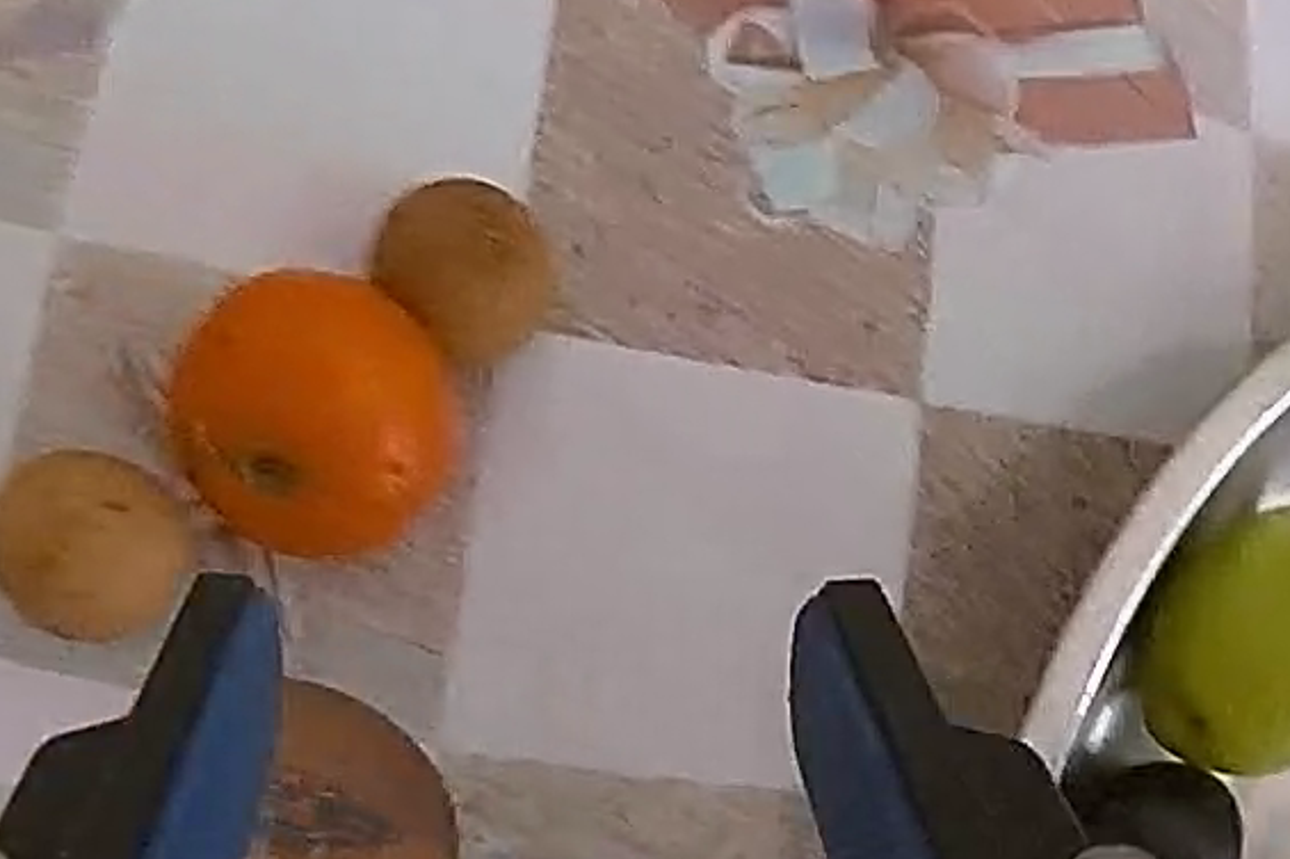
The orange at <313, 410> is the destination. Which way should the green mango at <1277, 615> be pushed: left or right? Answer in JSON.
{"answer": "left"}

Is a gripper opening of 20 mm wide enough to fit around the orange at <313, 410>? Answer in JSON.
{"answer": false}

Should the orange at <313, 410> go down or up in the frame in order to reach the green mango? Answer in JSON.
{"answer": "down"}

